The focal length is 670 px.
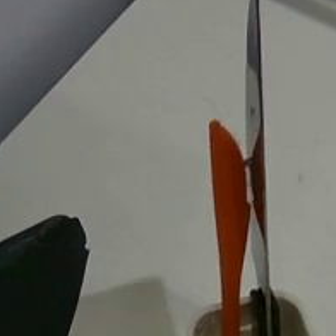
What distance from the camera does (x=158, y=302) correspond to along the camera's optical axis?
31.8 centimetres

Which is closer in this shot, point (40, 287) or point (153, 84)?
point (40, 287)

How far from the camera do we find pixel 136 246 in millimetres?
425

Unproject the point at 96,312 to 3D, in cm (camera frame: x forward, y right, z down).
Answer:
(32.0, -3.1, 6.6)

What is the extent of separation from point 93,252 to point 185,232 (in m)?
0.057

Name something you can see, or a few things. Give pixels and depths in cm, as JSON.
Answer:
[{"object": "orange utensil", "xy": [226, 302], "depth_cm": 24.4}, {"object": "taller dark utensil", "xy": [259, 113], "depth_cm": 19.5}]

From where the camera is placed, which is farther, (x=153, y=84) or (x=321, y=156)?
(x=153, y=84)

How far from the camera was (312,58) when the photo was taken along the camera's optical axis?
50.7cm

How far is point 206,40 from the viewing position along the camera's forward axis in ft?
1.697

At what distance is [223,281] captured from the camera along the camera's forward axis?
23.9cm

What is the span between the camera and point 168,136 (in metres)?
0.469

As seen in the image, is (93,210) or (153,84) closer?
(93,210)

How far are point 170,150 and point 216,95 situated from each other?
0.058 m

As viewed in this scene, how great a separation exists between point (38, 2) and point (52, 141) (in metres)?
0.097

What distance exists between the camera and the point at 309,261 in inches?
16.37

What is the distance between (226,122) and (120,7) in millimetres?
164

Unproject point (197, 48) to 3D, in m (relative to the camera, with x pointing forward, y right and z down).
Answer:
(0.513, 0.024, -0.090)

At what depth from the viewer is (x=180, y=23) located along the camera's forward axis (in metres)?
0.528
